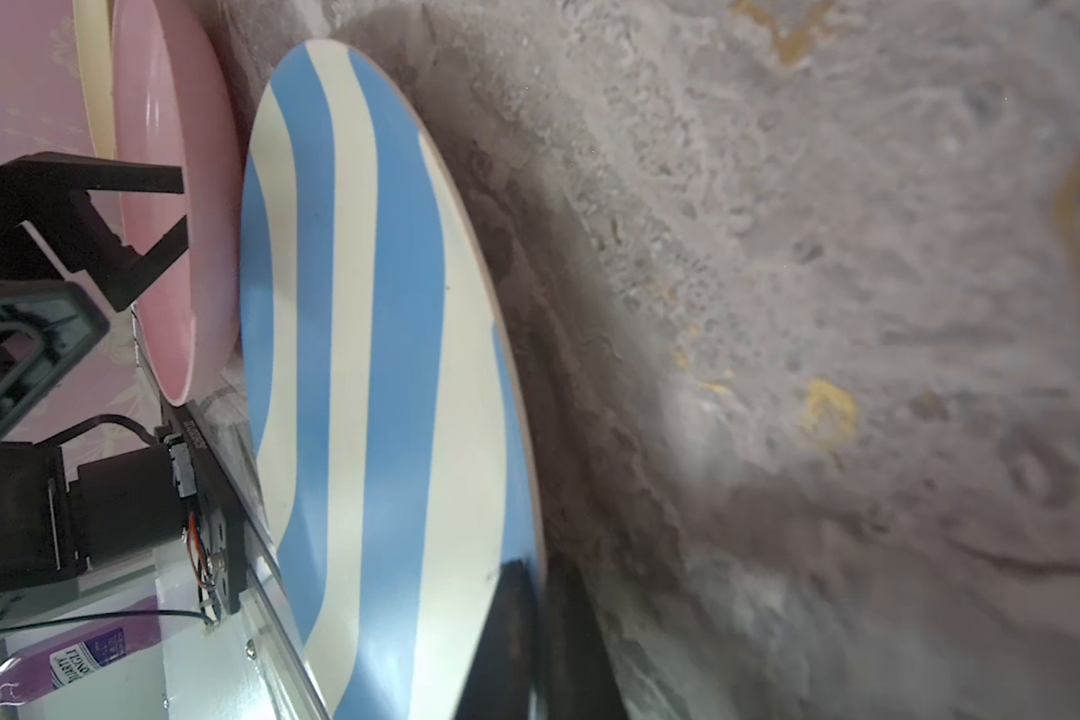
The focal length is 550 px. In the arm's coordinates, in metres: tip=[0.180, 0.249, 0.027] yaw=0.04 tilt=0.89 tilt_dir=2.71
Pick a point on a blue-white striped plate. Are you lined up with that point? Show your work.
Blue-white striped plate: pixel (397, 476)
Where the gripper would land if it went straight down: (599, 552)
Offset right in the image ≈ -0.063 m
Offset up in the image ≈ -0.004 m
Image right, in the arm's axes = (cos(yaw), sin(yaw)) = (cos(0.04), sin(0.04)) = (0.999, 0.040)
Image up, in the arm's axes = (-sin(yaw), cos(yaw)) = (-0.040, 0.999)
Move = offset right × image right + offset up × image up = -0.063 × (0.999, 0.040) + (-0.004) × (-0.040, 0.999) = (-0.063, -0.007) m
Goal = tip + move = (0.180, 0.249) + (-0.063, -0.007) = (0.117, 0.242) m
Distance to move = √((-0.063)² + (-0.007)²) = 0.063 m
Lined up (within 0.02 m)? 0.063 ≥ 0.02, so no
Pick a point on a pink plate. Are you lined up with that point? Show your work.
Pink plate: pixel (201, 282)
Where the gripper would land if it went straight down: (599, 552)
Offset right in the image ≈ -0.182 m
Offset up in the image ≈ 0.036 m
Image right, in the arm's axes = (cos(yaw), sin(yaw)) = (cos(0.04), sin(0.04)) = (0.999, 0.040)
Image up, in the arm's axes = (-sin(yaw), cos(yaw)) = (-0.040, 0.999)
Move = offset right × image right + offset up × image up = -0.182 × (0.999, 0.040) + 0.036 × (-0.040, 0.999) = (-0.183, 0.029) m
Goal = tip + move = (0.180, 0.249) + (-0.183, 0.029) = (-0.003, 0.278) m
Distance to move = √((-0.183)² + 0.029²) = 0.185 m
Lined up (within 0.02 m)? 0.185 ≥ 0.02, so no
